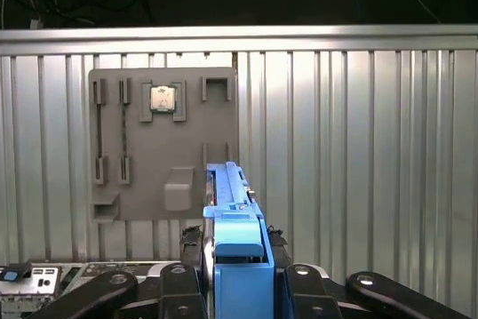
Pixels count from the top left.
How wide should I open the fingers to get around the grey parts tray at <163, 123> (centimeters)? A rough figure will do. 20 centimeters.
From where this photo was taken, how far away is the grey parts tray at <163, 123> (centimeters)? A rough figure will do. 49 centimeters.
